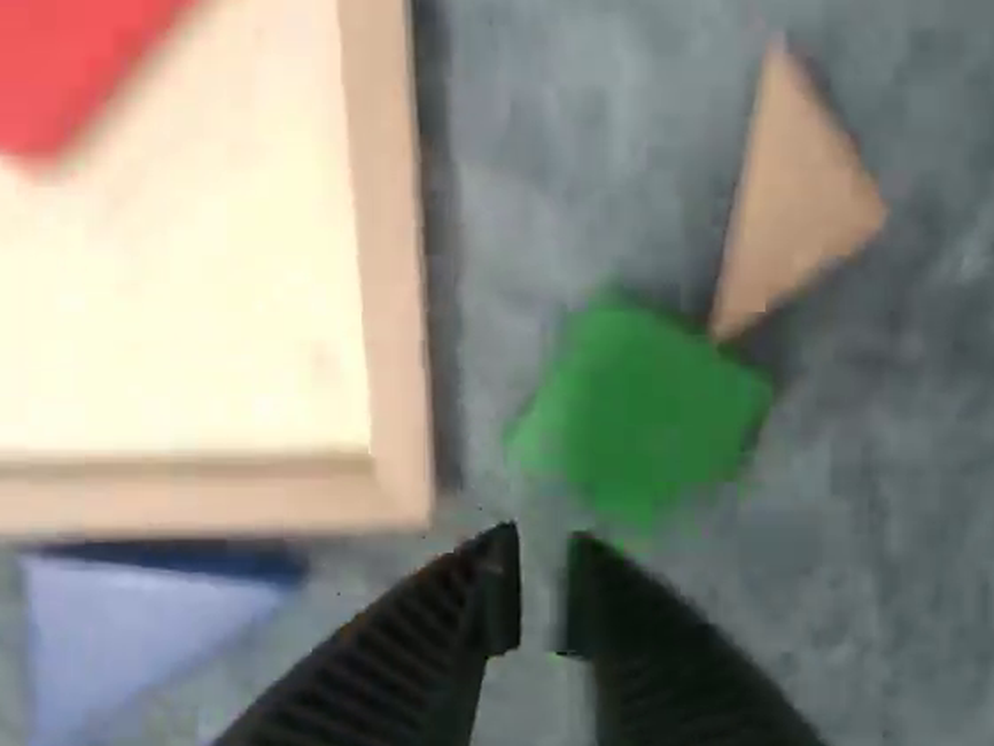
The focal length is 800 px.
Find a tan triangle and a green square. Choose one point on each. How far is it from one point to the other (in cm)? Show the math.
Tan triangle: at (796, 197), depth ≈ 13.0 cm
Green square: at (638, 413), depth ≈ 13.7 cm
Offset in the image plane ≈ 4.3 cm
Depth offset = 13.7 − 13.0 = 0.7 cm
Straight-line distance = √(offset in the image plane² + depth offset²) = √(4.3² + 0.7²) = 4.4 cm
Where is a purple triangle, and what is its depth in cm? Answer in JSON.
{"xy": [124, 621], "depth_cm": 14.6}
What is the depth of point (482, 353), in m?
0.14
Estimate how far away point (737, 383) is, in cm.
13.6
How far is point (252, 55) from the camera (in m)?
0.13
